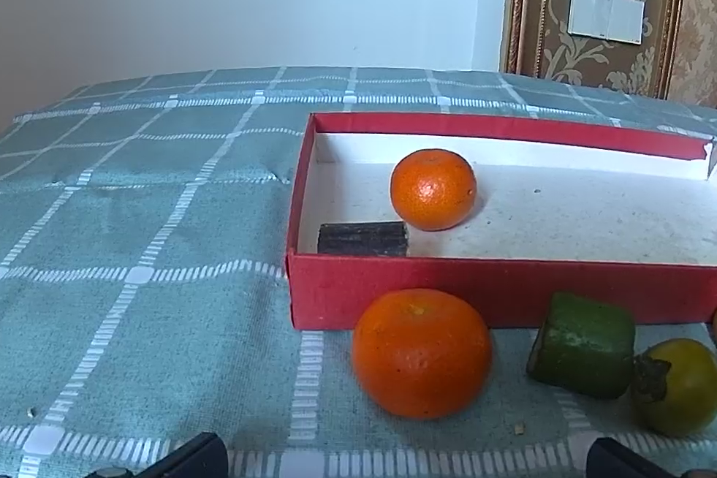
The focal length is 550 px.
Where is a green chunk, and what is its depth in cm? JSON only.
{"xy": [583, 349], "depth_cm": 17.2}
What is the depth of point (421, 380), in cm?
15.7
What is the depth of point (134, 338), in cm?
19.4
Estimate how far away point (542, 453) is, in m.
0.161
